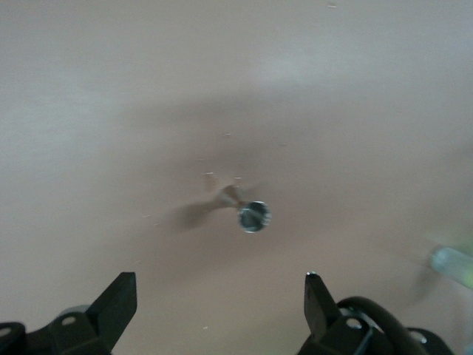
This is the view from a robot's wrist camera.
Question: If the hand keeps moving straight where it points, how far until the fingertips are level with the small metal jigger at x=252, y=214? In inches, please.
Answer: 10.3 in

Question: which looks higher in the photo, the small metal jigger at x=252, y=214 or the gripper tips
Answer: the small metal jigger at x=252, y=214

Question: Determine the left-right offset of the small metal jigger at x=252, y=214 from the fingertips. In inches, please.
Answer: 1.2 in right

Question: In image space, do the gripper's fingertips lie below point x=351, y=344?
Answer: no

